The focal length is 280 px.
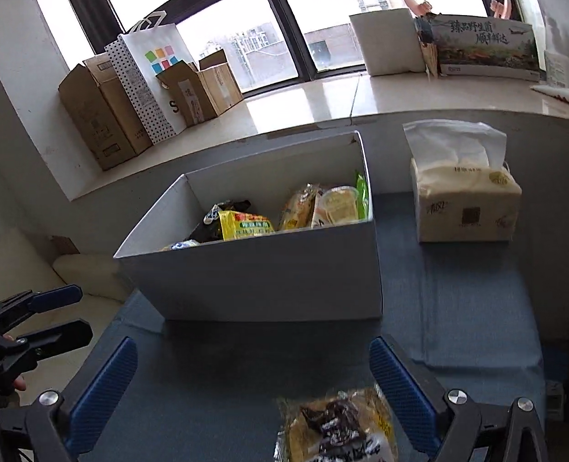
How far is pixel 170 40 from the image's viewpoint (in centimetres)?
78.0

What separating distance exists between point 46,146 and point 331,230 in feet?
3.243

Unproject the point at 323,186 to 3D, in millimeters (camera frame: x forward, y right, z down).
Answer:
(399, 57, -64)

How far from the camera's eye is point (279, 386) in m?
0.234

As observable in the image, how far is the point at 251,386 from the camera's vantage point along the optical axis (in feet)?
0.791

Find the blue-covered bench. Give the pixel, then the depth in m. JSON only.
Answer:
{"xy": [209, 443], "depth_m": 0.197}

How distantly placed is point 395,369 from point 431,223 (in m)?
0.259

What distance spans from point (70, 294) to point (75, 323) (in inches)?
4.23

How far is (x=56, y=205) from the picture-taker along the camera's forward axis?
0.808 meters

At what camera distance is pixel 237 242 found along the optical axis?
0.757 feet

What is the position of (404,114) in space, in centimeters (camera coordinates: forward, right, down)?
(35.5, 17.7, -16.9)

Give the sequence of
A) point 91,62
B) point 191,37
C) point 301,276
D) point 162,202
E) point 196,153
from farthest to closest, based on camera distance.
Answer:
point 191,37
point 91,62
point 196,153
point 162,202
point 301,276

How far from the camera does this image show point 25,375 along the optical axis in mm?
645

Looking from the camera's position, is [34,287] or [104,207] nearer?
[104,207]

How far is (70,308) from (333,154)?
4.017 ft

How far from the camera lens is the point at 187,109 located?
79.4 cm

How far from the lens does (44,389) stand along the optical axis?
0.577 metres

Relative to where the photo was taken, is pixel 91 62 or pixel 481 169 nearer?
pixel 481 169
